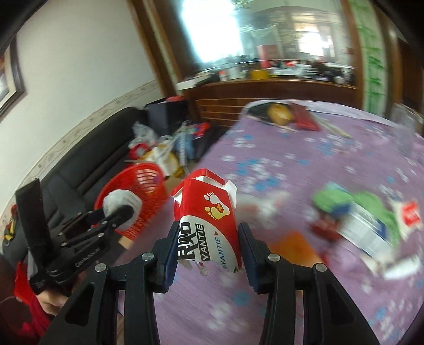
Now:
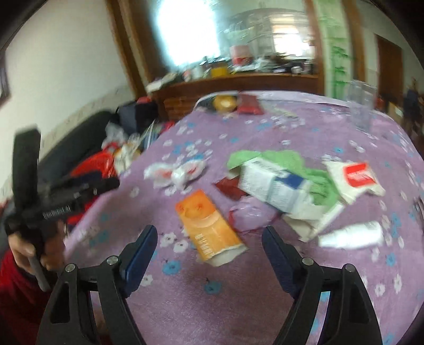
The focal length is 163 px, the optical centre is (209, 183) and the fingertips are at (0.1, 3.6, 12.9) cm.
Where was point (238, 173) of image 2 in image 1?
[332, 215]
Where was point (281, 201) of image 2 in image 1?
[372, 248]
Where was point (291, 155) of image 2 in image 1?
[374, 198]
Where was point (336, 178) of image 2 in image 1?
[397, 218]
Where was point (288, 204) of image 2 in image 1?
[375, 249]
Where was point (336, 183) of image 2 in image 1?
[398, 223]
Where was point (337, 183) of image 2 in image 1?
[398, 223]
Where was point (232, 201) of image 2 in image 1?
[324, 241]
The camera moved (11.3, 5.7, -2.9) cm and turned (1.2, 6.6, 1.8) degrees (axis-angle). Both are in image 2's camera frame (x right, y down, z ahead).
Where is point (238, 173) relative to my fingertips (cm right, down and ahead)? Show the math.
Match in image 1: (332, 215)
Lens distortion: too large to triangulate
Estimated depth ≈ 23.5 cm
Right of the camera = (x − centre x) × depth / focal length = (238 − 209) × 23.5 / 163 = 4.2 cm
Down from the camera = (y − centre y) × depth / focal length = (173 − 183) × 23.5 / 163 = -1.4 cm
From the fingertips = (right, down, depth) − fingertips = (4.2, -1.4, 23.5) − (0.1, 3.6, 12.9) = (4.1, -5.0, 10.6) cm
Would the fingertips close on that exact spot? no
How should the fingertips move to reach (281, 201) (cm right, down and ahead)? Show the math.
Match in image 1: (372, 248)
Lens distortion: too large to triangulate
Estimated depth ≈ 16.0 cm
Right of the camera ≈ 7.6 cm
Down from the camera ≈ 1.9 cm
From the fingertips = (right, down, depth) − fingertips = (7.6, 1.9, 16.0) − (0.1, 3.6, 12.9) = (7.5, -1.7, 3.1) cm
Would the fingertips close on that exact spot? no
